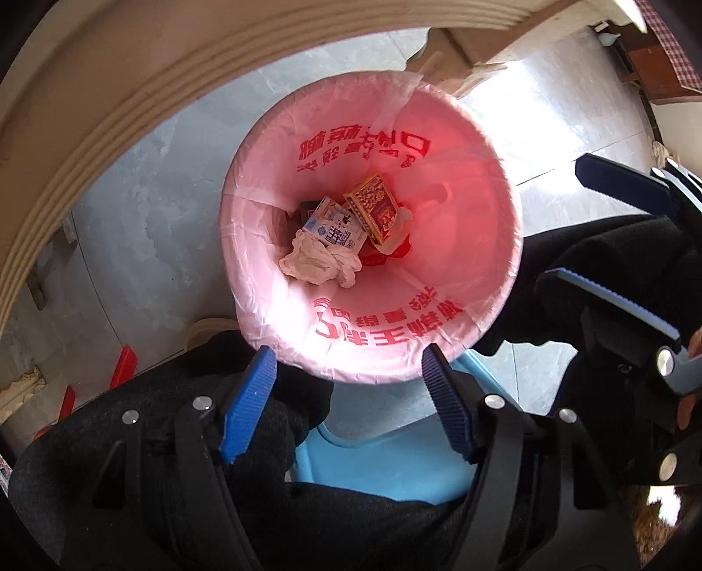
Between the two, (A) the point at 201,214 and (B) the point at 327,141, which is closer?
(B) the point at 327,141

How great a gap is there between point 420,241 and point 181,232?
0.40m

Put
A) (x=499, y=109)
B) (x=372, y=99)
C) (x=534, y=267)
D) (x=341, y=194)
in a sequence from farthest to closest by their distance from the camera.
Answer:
(x=499, y=109) > (x=341, y=194) > (x=534, y=267) > (x=372, y=99)

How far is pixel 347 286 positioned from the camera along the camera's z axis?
37.0 cm

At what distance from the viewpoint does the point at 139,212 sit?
37.7 cm

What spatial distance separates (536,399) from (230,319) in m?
0.90

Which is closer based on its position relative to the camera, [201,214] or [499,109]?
[201,214]

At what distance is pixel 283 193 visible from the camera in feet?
0.95

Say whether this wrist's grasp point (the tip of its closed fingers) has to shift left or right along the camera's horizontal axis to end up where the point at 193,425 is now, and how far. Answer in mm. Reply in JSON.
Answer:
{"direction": "left", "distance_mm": 44}

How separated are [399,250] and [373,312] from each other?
0.13 metres

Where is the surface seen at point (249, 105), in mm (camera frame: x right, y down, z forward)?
(-184, -321, 389)

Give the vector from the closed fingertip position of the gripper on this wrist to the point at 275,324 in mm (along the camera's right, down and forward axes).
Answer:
(-55, -3, 62)

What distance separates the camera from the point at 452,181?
10.68 inches

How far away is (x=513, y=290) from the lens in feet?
0.98

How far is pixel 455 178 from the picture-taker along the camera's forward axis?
26.5 cm

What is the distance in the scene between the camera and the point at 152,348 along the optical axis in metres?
0.42

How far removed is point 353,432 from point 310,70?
0.75 m

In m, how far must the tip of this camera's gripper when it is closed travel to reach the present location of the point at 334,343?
0.11

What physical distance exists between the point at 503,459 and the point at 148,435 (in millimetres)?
98

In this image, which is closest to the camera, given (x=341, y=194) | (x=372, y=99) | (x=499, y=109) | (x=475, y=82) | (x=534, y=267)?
(x=372, y=99)

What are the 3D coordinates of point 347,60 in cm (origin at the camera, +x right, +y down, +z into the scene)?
(-0.8, -44.1, 40.4)

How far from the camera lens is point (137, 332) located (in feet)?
1.35

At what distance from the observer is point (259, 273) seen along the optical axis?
8.25 inches

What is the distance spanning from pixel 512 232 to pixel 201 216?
45.8 cm

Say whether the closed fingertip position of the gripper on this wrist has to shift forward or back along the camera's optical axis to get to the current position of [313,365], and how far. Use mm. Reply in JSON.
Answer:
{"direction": "forward", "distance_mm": 67}

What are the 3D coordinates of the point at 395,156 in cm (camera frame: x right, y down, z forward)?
(5.4, -15.5, 30.6)

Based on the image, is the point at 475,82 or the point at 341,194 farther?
the point at 341,194
